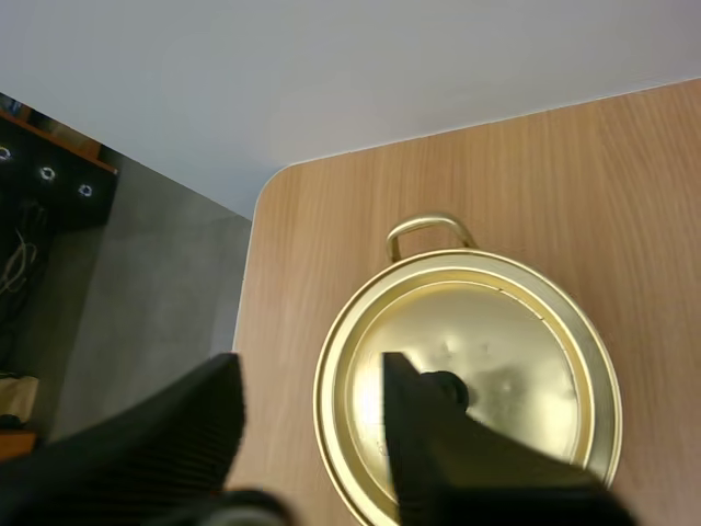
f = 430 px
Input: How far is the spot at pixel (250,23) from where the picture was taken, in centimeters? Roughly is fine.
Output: about 27 cm
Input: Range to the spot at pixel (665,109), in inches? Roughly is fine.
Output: about 12 in
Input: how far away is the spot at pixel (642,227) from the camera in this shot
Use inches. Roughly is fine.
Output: about 11 in
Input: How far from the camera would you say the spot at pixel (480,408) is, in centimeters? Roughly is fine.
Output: about 24 cm
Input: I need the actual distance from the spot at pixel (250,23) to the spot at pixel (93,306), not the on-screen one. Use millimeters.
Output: about 1858 mm
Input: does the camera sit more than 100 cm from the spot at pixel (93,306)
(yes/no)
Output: yes
